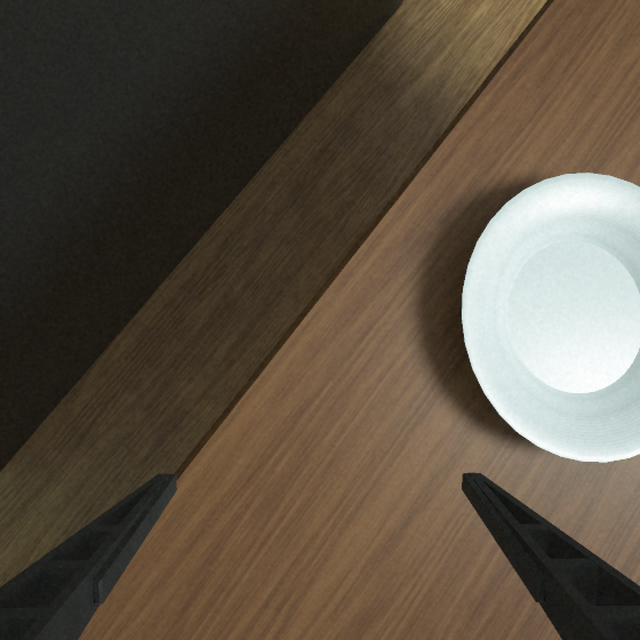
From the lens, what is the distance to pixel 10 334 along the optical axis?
493 millimetres

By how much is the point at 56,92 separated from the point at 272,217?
2.020 feet

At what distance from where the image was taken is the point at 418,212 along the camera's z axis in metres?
0.212

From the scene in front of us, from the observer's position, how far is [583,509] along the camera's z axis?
216 millimetres

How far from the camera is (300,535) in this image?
194 millimetres

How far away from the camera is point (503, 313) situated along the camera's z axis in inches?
8.24

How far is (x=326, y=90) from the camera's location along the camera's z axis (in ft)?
3.098

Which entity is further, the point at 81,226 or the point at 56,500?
the point at 56,500

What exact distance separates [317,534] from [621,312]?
0.646 feet

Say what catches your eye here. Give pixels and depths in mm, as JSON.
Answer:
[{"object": "plate", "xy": [561, 316], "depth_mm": 217}]

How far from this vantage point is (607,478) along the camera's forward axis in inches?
8.65

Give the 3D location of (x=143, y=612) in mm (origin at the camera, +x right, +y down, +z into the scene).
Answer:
(-78, 129, 182)

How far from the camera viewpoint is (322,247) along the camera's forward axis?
932 mm

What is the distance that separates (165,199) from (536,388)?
562mm

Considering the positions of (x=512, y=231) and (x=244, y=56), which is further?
(x=244, y=56)

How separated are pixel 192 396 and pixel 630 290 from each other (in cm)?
80.1

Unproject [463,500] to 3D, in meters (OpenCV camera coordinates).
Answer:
(0.072, 0.091, 0.207)

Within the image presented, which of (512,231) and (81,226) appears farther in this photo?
(81,226)
